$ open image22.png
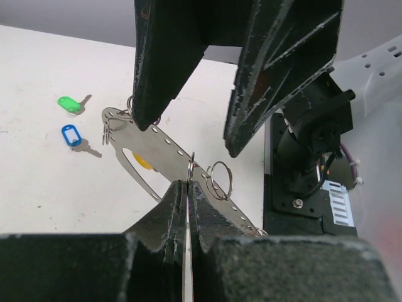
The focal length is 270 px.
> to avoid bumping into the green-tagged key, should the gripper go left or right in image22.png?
right
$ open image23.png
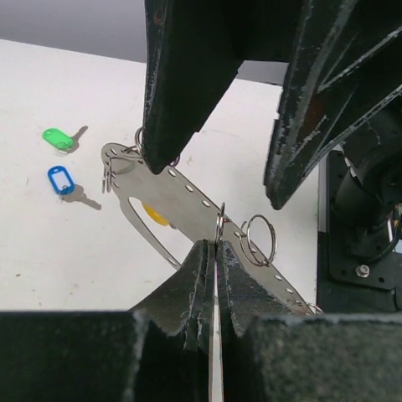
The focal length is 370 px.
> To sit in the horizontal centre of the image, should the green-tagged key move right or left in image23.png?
right
